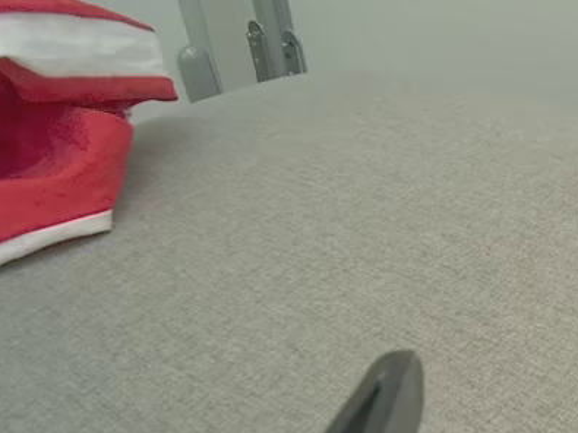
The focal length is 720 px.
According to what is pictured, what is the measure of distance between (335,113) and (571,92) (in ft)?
1.33

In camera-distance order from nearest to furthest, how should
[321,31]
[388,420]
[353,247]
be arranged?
[388,420] < [353,247] < [321,31]

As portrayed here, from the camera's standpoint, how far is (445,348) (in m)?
0.25

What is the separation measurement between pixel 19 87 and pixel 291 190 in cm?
12.1

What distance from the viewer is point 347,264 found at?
30.9 centimetres

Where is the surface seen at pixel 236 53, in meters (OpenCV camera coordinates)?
(-0.064, -0.223, 1.112)

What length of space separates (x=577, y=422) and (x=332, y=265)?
5.24 inches

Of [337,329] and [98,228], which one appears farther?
[98,228]

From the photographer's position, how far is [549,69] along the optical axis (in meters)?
0.78

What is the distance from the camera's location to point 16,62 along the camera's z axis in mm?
366

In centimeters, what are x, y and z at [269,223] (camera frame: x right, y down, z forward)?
(-0.8, 0.4, 35.3)

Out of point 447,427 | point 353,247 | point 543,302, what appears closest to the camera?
point 447,427

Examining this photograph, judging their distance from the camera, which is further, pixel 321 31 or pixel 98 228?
pixel 321 31

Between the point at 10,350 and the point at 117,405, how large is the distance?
65mm

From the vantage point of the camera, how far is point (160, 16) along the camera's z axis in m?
1.03

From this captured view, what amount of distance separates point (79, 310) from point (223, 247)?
61 millimetres

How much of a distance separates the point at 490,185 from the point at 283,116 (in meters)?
0.17

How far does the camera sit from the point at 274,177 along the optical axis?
1.304 ft

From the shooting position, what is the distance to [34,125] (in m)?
0.41

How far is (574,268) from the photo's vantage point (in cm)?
27.1

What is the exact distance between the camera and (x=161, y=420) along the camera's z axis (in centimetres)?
25.5

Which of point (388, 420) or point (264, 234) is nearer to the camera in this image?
point (388, 420)

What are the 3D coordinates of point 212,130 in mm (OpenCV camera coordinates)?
(-42, -50, 483)
